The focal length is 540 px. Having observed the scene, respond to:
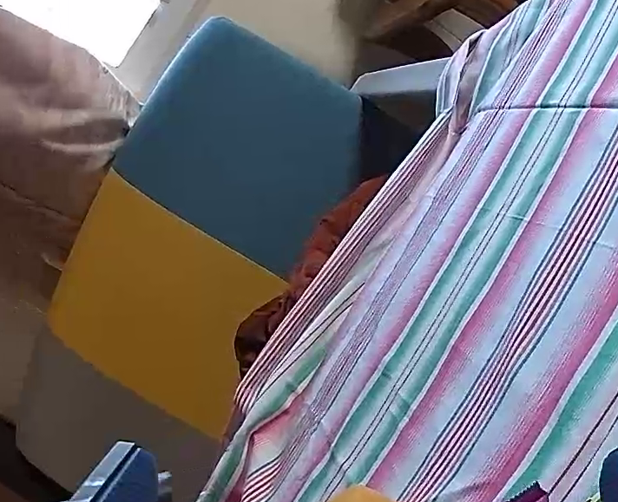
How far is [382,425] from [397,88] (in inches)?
23.14

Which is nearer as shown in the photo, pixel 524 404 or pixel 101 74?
pixel 524 404

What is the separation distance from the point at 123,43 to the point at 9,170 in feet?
1.509

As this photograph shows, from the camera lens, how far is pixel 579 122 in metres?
0.339

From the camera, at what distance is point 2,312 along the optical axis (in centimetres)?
126.3

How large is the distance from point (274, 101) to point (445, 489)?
0.840 meters

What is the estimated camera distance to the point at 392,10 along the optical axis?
1.034m

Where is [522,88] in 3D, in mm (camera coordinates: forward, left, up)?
(436, -187, 149)

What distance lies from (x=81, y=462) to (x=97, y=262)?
0.485 metres

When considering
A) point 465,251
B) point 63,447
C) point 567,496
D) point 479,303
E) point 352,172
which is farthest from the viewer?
point 63,447

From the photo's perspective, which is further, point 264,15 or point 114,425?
point 264,15

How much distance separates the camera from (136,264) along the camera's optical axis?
1.037 meters

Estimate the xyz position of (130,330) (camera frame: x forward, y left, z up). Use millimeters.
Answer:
(1053, 371, -158)

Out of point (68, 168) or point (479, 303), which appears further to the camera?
point (68, 168)

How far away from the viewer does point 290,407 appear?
51.9 cm

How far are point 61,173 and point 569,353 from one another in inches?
43.12

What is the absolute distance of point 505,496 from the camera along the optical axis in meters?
0.237

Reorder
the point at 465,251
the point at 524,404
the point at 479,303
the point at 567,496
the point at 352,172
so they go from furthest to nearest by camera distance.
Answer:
the point at 352,172 > the point at 465,251 > the point at 479,303 > the point at 524,404 > the point at 567,496

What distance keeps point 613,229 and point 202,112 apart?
2.846 feet

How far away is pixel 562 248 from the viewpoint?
0.967 feet

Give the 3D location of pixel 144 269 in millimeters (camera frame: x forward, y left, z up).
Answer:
(1036, 330, -33)

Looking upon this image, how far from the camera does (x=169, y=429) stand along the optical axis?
1.083 m

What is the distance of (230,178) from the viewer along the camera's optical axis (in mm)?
1005
